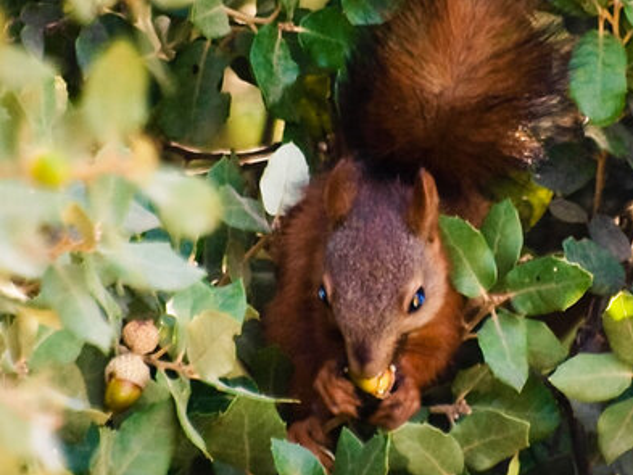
Question: Hey, how wide's the acorn at (124, 380) (metres)?
Answer: I'd say 0.011 m.

Question: Is the acorn at (124, 380) nearer to the camera than the red squirrel, or the other way round?
Answer: The acorn is nearer.

Question: In the real world, how long is the acorn at (124, 380) (metres)?
Answer: That's around 0.016 m.

Question: How distant is the acorn at (124, 380) from the red squirrel at (401, 185) (metres)?
Answer: It comes to 0.212 m.

